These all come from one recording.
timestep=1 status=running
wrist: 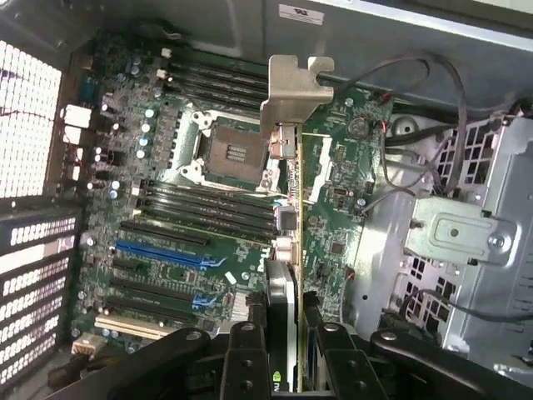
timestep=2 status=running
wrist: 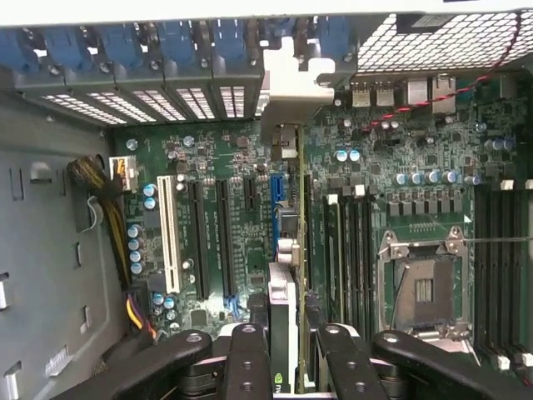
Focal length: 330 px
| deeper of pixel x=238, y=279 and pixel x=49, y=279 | pixel x=238, y=279 |
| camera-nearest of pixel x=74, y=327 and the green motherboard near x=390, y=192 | pixel x=74, y=327 |
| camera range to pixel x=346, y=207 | 25cm |
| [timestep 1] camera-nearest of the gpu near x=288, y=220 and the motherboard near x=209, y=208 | the gpu |
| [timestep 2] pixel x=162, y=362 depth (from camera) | 9cm |
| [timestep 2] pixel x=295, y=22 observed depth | 13cm |
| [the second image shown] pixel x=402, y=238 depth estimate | 26cm |
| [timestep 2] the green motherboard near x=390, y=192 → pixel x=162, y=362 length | 22cm |
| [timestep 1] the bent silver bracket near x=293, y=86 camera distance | 12cm |
